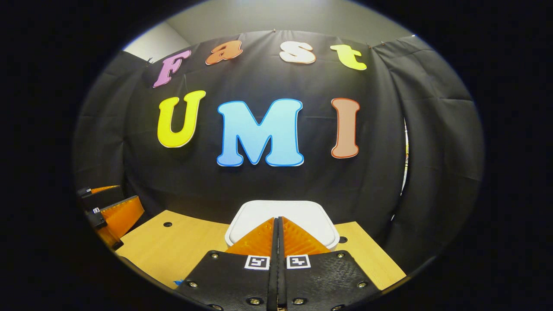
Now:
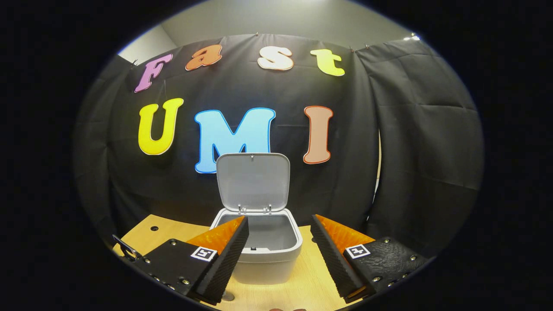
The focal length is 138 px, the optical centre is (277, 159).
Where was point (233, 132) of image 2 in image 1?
[258, 123]
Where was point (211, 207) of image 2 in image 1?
[231, 204]
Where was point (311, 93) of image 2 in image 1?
[336, 86]
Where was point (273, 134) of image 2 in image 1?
[300, 126]
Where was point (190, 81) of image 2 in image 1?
[211, 74]
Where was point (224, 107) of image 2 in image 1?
[248, 99]
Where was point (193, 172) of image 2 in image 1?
[215, 165]
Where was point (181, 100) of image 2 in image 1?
[203, 92]
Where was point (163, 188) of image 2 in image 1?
[181, 182]
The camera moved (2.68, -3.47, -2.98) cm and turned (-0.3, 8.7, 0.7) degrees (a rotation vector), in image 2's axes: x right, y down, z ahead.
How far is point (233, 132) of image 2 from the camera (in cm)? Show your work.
In image 1: (258, 123)
Lens distortion: too large to triangulate
Estimated depth ≈ 52.9 cm
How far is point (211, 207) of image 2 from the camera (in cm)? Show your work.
In image 1: (231, 204)
Lens distortion: too large to triangulate
Estimated depth ≈ 55.4 cm
